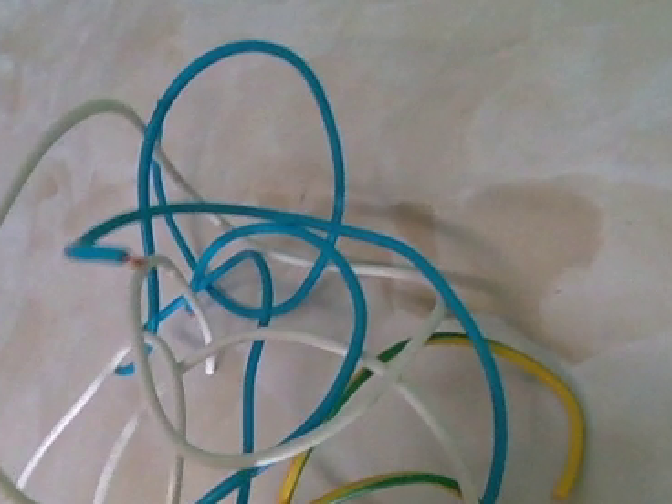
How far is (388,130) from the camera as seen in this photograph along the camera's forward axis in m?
0.142

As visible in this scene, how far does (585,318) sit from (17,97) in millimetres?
219

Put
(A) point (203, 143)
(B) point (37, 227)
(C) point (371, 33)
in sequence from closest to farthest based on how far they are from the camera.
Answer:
(C) point (371, 33)
(A) point (203, 143)
(B) point (37, 227)

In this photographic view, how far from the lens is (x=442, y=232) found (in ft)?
0.410

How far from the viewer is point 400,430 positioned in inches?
4.55

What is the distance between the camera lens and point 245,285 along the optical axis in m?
0.150

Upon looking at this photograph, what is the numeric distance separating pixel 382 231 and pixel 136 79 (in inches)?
4.32

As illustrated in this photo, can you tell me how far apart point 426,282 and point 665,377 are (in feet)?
0.139

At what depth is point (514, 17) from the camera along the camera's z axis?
13.3 centimetres

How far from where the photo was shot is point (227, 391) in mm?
142

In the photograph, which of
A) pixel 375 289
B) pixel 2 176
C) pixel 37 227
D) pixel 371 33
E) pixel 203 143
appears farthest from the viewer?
pixel 2 176

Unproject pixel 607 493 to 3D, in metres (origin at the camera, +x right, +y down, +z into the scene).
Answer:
(0.036, 0.032, 0.093)

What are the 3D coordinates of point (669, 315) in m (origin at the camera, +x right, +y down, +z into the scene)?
(0.046, 0.009, 0.097)

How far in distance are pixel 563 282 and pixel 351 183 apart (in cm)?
5.0

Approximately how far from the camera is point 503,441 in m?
0.102

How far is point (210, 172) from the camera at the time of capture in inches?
6.74

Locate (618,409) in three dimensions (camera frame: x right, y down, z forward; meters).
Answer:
(0.039, 0.022, 0.096)

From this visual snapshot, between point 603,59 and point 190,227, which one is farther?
point 190,227

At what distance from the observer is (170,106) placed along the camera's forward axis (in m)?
0.192

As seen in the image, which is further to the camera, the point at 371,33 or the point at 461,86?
the point at 371,33

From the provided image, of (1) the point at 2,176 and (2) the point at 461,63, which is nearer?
(2) the point at 461,63

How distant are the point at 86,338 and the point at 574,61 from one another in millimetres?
127

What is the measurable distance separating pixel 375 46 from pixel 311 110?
0.019 metres
